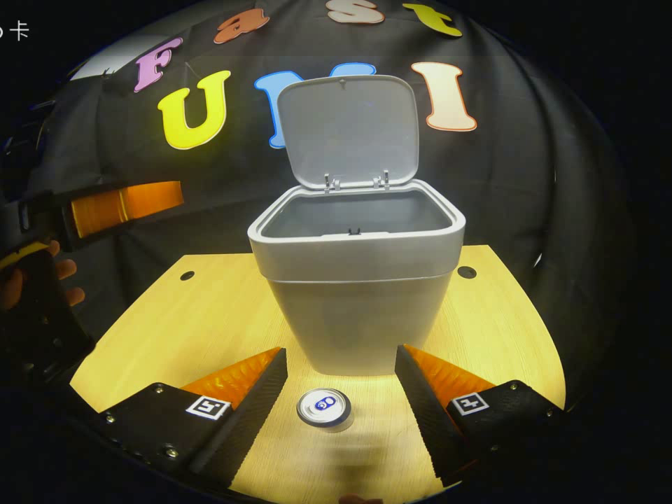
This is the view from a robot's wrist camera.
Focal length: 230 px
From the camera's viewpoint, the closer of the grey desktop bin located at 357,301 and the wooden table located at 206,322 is the grey desktop bin.
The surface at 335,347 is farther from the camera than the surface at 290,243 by 7.9 cm.
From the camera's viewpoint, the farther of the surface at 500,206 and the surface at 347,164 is the surface at 500,206.
